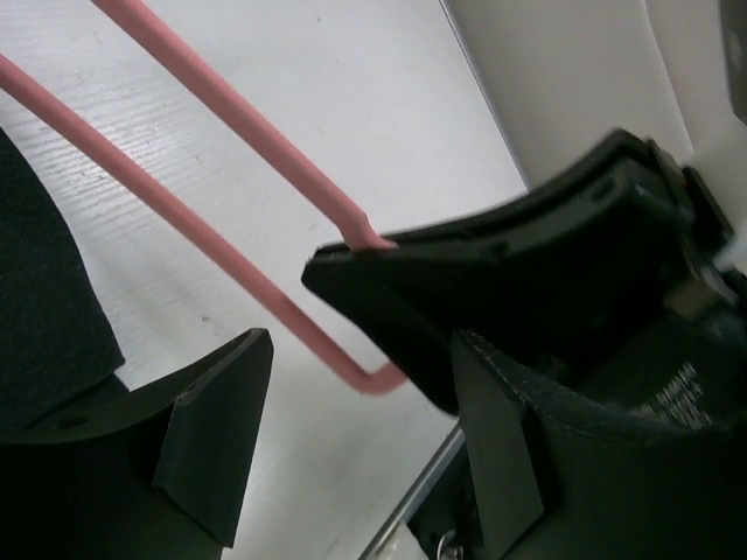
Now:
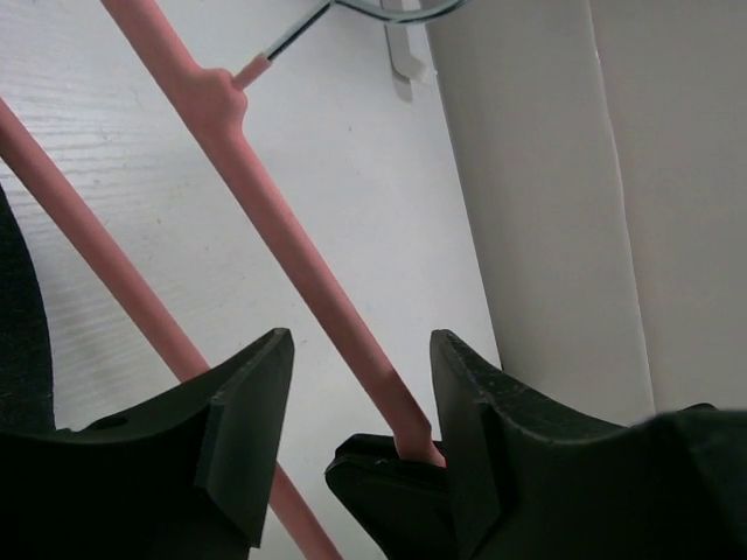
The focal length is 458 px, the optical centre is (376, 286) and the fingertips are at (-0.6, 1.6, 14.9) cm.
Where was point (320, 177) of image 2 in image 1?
[294, 72]
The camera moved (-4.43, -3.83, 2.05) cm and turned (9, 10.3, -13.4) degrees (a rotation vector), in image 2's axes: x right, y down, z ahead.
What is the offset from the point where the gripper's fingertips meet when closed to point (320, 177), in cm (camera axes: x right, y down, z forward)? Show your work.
Match in image 1: (294, 72)
Lens distortion: small
Corrected for the turn = (294, 72) rotated by (-9, -10.3, 13.4) degrees = (258, 126)
Parallax in x = 258 - 320 = -62 px
Pixels from centre = 258 - 376 = -118 px
Depth = (focal length * move right - pixels from centre * move ahead) / parallax = (458 * (-4.43) - (-118) * 2.05) / (-62) = (-2028.94 - (-241.9)) / (-62) = -1787.04 / (-62) = 28.8 cm
Right of the camera = (x - centre x) * depth / focal length = (320 - 376) * 28.8 / 458 = -3.5 cm
Down from the camera = (y - centre y) * depth / focal length = (177 - 286) * 28.8 / 458 = -6.9 cm
From the fingertips = (right, down, depth) - fingertips = (-3.5, -6.9, 28.8) - (-0.6, 1.6, 14.9) = (-2.9, -8.5, 13.9) cm
Between the fingers? no
